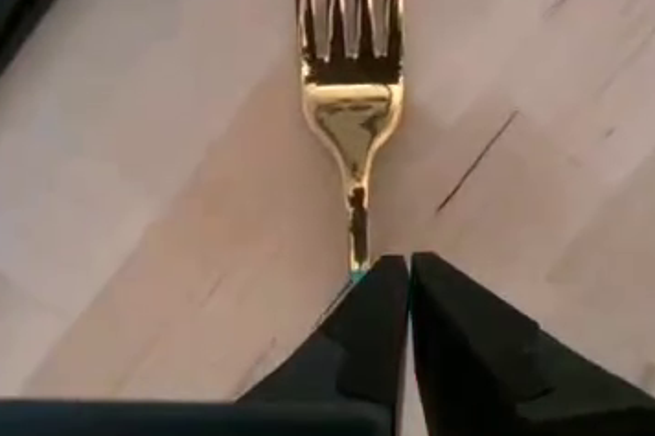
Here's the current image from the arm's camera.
Q: What would it take, sideways and vertically, for the arm to point at the fork, in meters?
A: Left 0.011 m, then up 0.029 m.
Q: How far ahead of the fingertips, along the approach axis, is the fork, in meters?
A: Approx. 0.047 m.
